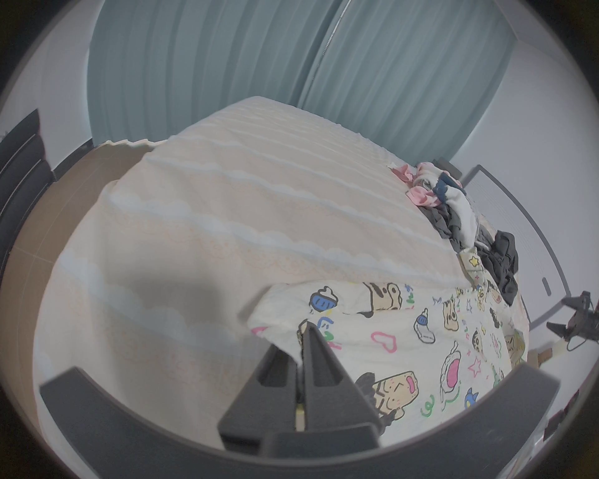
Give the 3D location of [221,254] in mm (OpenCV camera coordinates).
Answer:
(-53, 11, 103)

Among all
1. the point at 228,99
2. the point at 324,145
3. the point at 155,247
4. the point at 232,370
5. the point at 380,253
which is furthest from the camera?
the point at 228,99

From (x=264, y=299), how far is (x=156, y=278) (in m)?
0.07

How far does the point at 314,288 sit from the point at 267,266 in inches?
1.37

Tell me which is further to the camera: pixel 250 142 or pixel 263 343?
pixel 250 142

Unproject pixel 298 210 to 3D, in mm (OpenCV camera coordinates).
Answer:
(-1, -29, 163)

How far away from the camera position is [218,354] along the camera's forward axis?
0.07 meters

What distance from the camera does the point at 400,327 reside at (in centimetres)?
10.5

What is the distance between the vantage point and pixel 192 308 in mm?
75

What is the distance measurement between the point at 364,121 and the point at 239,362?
1.40m

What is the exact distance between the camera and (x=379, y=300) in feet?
0.36

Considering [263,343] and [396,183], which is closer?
[263,343]

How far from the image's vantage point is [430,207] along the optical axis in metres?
0.33

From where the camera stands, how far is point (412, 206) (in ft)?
1.07

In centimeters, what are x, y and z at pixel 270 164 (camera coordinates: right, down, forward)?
(-4.0, -10.1, 20.7)

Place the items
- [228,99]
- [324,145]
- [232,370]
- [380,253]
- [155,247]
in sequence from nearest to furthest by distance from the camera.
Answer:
[232,370] → [155,247] → [380,253] → [324,145] → [228,99]

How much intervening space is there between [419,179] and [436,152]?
146.1 cm

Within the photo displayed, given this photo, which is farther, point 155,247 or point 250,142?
point 250,142

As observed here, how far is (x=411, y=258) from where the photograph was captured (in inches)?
7.14

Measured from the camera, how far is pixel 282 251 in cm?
12.2

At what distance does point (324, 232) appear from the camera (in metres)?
0.16

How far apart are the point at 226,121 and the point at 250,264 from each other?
355 millimetres

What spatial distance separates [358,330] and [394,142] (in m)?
1.55
